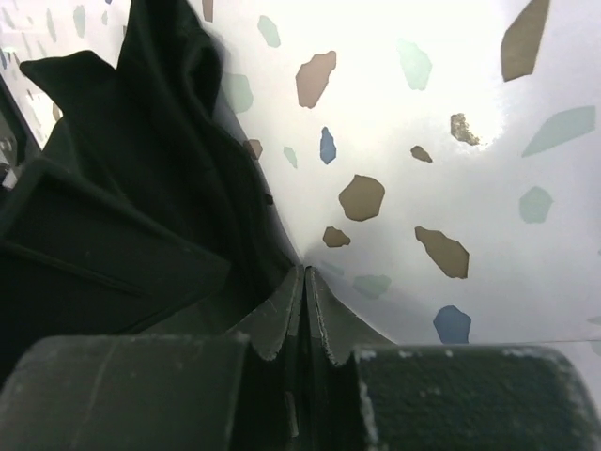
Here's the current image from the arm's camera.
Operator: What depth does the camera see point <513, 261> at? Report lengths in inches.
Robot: Around 3.8 in.
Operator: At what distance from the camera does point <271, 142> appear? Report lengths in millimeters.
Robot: Close to 139 mm.
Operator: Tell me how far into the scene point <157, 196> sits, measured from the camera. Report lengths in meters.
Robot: 0.156 m from the camera.
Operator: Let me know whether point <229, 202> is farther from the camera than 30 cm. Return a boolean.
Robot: False
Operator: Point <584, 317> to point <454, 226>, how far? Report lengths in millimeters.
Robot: Somewhere around 37 mm.
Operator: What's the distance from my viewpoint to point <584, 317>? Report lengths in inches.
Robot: The depth is 3.5 in.
